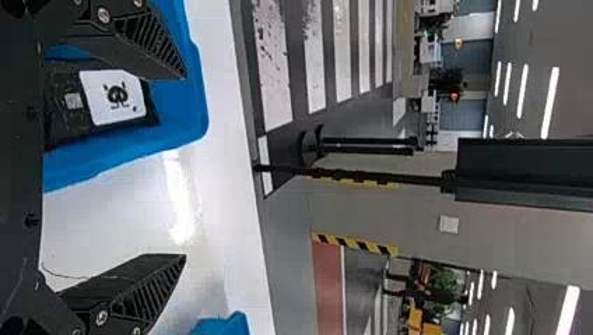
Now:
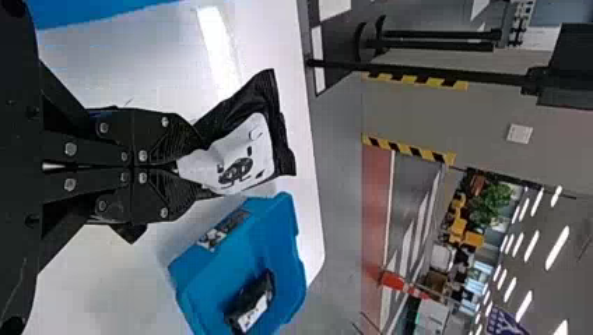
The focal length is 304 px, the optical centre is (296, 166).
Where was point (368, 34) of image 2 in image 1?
[309, 140]
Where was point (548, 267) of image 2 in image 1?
out of view
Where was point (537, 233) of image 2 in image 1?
[488, 318]
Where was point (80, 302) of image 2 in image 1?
out of view
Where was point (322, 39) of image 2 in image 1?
[268, 147]
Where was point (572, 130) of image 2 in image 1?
[488, 219]
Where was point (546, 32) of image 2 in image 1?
[452, 135]
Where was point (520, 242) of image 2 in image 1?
[476, 329]
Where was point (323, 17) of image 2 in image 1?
[268, 128]
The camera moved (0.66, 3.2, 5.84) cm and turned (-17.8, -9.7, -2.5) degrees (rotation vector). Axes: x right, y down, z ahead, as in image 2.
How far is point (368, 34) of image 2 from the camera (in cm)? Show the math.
Match in image 1: (309, 140)
Lens distortion: small
Corrected for the turn = (309, 140) rotated by (17.8, 9.7, 2.5) degrees = (369, 39)
Disparity in y = 39 − 34 = 5 px, too small to triangulate
Depth ≈ 236.5 cm
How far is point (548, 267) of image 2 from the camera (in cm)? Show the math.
Match in image 1: out of view, so can't triangulate
Depth ≈ 592.0 cm
